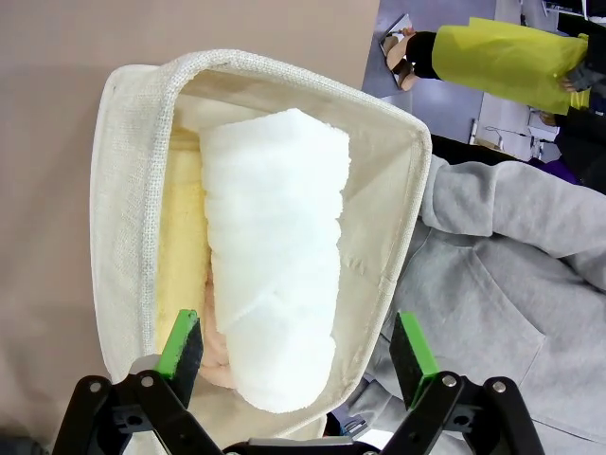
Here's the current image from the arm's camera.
Operator: I'm trying to figure out if the surface at <269, 257> or the surface at <515, 40> is closer to the camera. Which?
Robot: surface at <269, 257>
Operator: distance from camera to the surface at <267, 292>? In cm, please.
Robot: 20.5
Operator: From the surface at <515, 40>, how far is the surface at <269, 257>? In cm, please.
Robot: 146.3
Operator: Depth reading at the surface at <165, 286>? In cm, please.
Robot: 21.4
